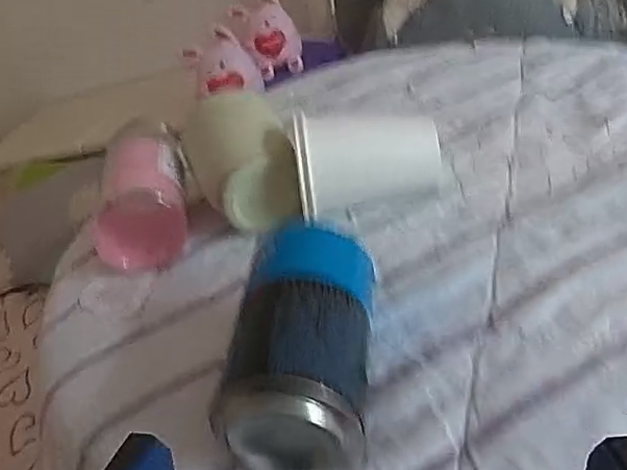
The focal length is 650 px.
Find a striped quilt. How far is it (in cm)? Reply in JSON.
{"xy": [623, 263], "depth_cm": 33.6}
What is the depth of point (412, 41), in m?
1.114
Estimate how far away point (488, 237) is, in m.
0.384
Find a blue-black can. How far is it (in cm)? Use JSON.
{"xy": [286, 409], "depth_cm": 24.5}
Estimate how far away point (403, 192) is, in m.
0.425
